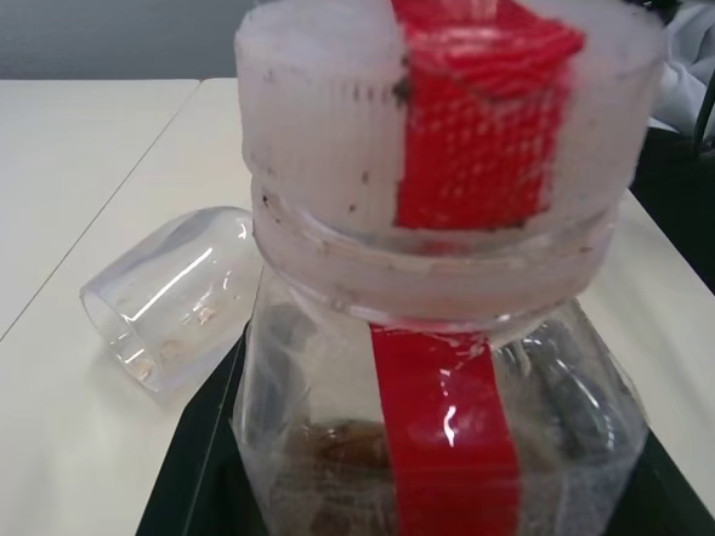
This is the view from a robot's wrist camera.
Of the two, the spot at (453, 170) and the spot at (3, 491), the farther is the spot at (3, 491).
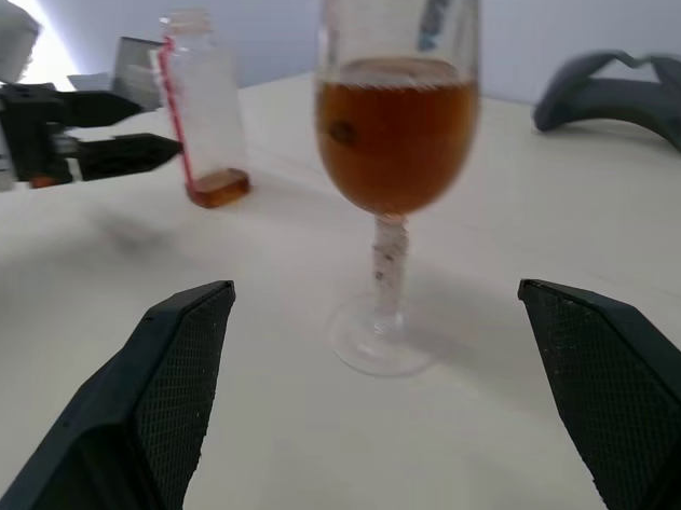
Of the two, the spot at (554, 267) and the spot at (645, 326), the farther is the spot at (554, 267).
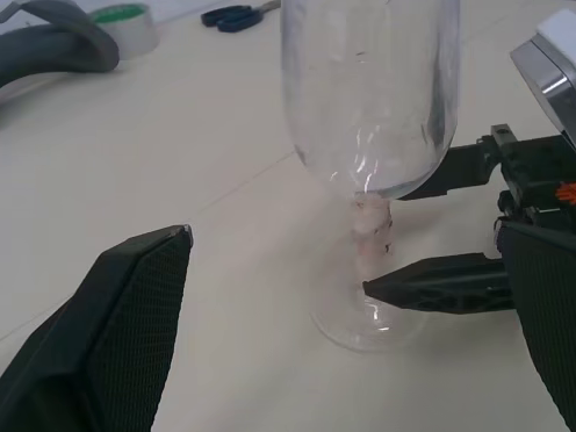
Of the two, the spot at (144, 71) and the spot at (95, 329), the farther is the spot at (144, 71).
